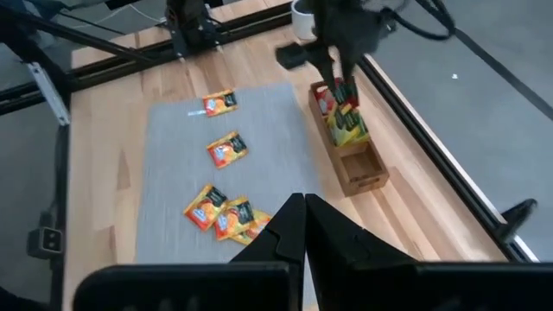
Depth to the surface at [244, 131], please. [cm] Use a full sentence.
The surface at [244, 131] has a depth from the camera of 62.8 centimetres.
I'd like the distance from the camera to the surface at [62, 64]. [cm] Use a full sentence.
The range from the camera to the surface at [62, 64] is 76.1 centimetres.
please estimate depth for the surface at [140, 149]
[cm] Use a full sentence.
The photo places the surface at [140, 149] at a depth of 62.6 centimetres.
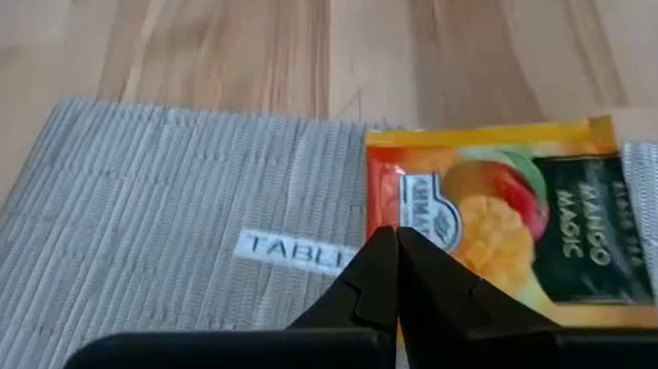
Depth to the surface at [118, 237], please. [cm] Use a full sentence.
The surface at [118, 237] has a depth from the camera of 14.9 centimetres.
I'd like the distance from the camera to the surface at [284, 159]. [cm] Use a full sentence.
The range from the camera to the surface at [284, 159] is 14.6 centimetres.
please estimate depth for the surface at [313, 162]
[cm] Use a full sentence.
The photo places the surface at [313, 162] at a depth of 14.3 centimetres.
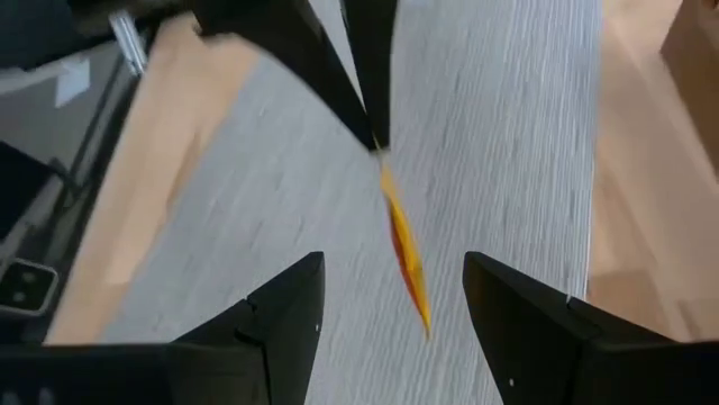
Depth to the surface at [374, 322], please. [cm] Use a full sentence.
The surface at [374, 322] has a depth from the camera of 24.8 centimetres.
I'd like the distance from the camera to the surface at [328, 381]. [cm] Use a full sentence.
The range from the camera to the surface at [328, 381] is 23.8 centimetres.
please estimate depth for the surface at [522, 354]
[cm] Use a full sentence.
The photo places the surface at [522, 354] at a depth of 7.5 centimetres.
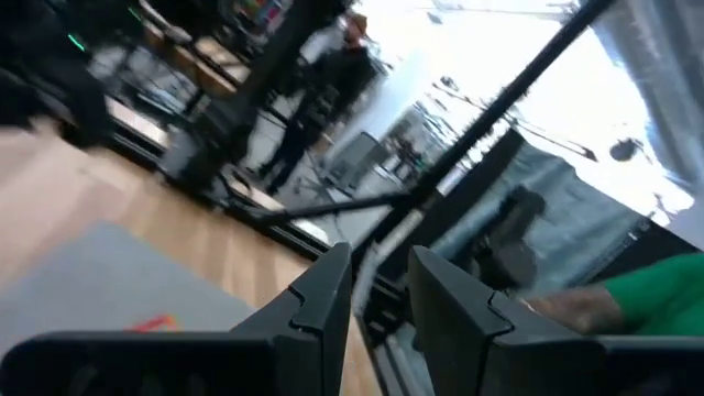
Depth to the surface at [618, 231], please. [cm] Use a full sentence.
The surface at [618, 231] has a depth from the camera of 206.5 centimetres.
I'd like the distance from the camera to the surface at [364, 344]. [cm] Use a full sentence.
The range from the camera to the surface at [364, 344] is 62.6 centimetres.
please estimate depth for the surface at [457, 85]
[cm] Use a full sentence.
The photo places the surface at [457, 85] at a depth of 409.4 centimetres.
